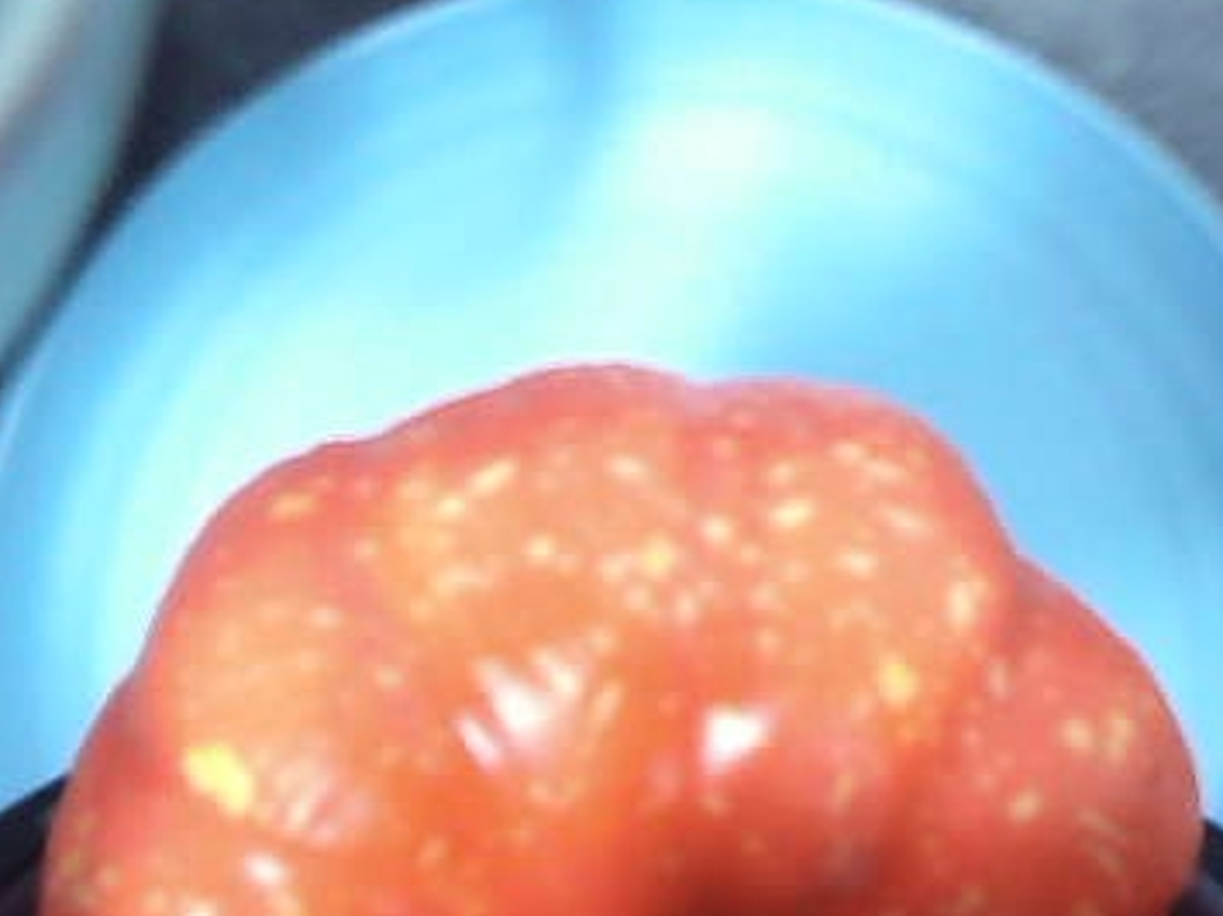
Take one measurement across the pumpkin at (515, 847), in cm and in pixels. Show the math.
Real span ≈ 7.2 cm
Endpoints: (49, 847), (1197, 847)
Span in the image = 1197 − 49 = 1148 px
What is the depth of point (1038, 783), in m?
0.092
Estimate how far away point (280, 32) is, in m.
0.254
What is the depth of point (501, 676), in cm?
8.8
